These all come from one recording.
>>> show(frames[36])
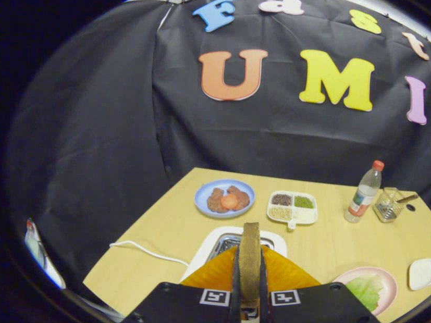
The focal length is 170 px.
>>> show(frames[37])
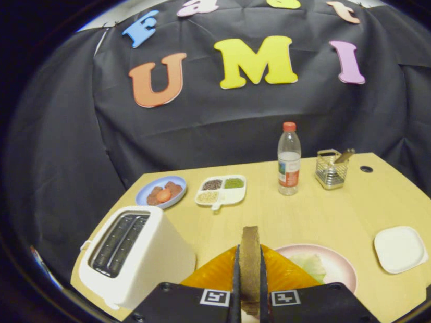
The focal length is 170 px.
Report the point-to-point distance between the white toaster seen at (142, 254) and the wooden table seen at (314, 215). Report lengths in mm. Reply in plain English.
Close to 390 mm.
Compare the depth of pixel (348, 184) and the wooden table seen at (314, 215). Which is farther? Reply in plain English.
Pixel (348, 184) is deeper.
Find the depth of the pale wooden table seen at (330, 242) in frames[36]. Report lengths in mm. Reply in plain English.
It's roughly 318 mm from the lens.
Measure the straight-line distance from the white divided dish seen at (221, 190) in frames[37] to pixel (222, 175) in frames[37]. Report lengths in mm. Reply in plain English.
They're about 140 mm apart.
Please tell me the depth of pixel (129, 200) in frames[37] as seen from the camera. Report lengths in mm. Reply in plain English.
It's about 605 mm away.
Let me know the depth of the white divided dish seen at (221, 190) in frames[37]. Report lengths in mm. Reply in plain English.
529 mm.
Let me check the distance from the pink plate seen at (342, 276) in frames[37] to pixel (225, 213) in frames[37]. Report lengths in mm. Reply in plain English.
Around 348 mm, point to point.
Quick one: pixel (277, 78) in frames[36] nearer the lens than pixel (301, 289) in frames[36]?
nope
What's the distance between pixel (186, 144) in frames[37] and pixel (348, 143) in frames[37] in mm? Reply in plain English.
About 840 mm apart.
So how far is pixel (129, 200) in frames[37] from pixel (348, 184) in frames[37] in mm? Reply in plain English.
It comes to 820 mm.
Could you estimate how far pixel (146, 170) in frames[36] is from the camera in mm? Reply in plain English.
826 mm, roughly.
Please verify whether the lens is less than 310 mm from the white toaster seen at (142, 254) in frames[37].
yep
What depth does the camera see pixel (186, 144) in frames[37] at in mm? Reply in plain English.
Close to 826 mm.
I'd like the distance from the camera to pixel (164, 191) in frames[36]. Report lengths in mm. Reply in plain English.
Around 948 mm.
